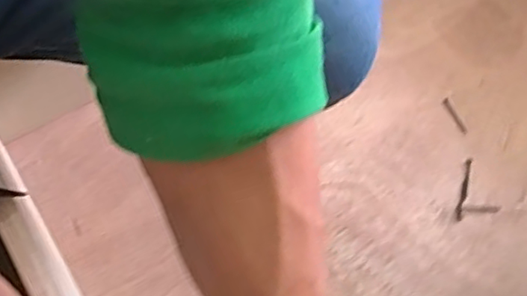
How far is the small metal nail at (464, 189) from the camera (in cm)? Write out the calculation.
Edge pixels: (470, 157), (457, 222)
Physical size ~ 7.1 cm
Apparent size = sqrt((470 - 457)**2 + (222 - 157)**2) = 66 px
Focal length ~ 600 px
Depth = focal length * physical size / apparent size = 600 * 7.1 / 66 = 64.5 cm
